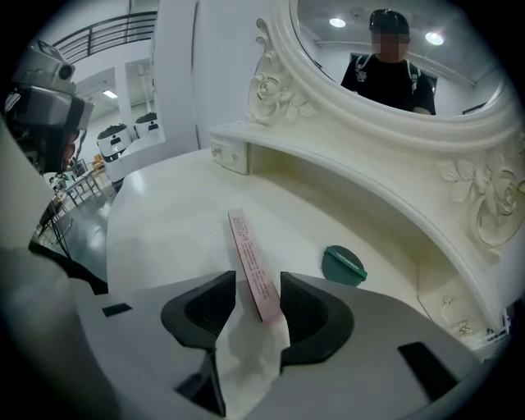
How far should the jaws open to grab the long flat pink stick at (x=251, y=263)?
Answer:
Maybe 2.3 centimeters.
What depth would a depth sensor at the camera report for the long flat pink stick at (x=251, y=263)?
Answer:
11.1 centimeters from the camera.
